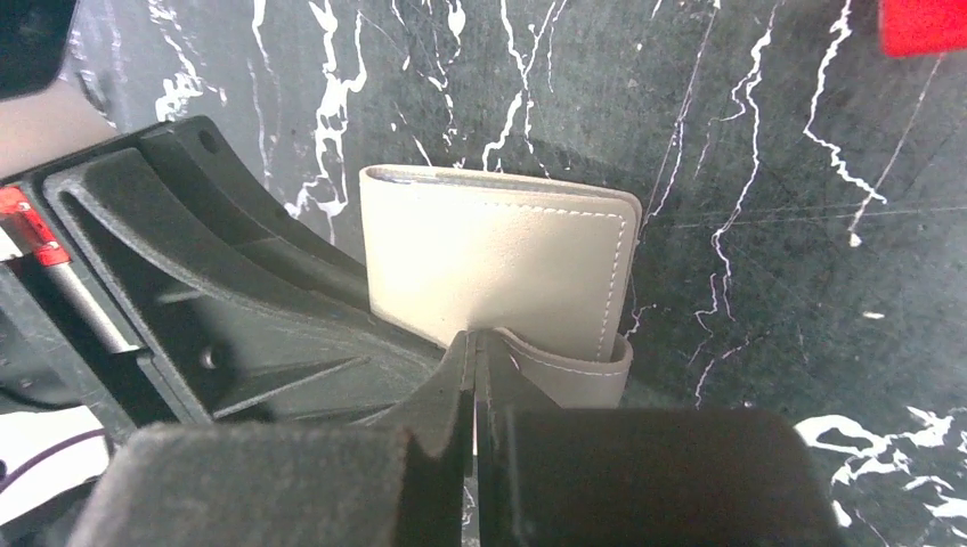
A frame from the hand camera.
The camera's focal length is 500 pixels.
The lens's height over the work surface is 12.4 centimetres.
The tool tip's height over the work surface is 2.4 centimetres.
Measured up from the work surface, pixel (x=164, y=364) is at 8.6 centimetres.
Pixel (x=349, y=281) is 3.3 centimetres above the work surface.
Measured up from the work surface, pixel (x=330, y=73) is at 0.0 centimetres.
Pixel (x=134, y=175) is 7.5 centimetres above the work surface.
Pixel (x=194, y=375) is 8.0 centimetres above the work surface.
